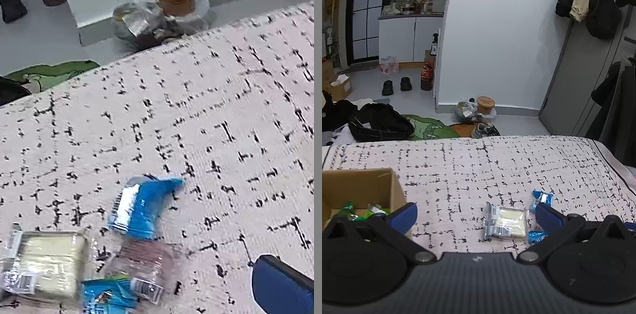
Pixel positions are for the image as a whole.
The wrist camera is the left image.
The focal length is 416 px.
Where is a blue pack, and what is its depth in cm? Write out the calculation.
Position in the image: (143, 205)
Edge pixels: (128, 236), (156, 177)
Size in the image = √((156 − 128)² + (236 − 177)²) = 65 px
Physical size ≈ 4.9 cm
Distance from the camera = focal length × physical size / size in the image = 416 × 4.9 / 65 = 31.4 cm
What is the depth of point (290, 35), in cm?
39.7
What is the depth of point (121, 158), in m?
0.373
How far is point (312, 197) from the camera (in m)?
0.276
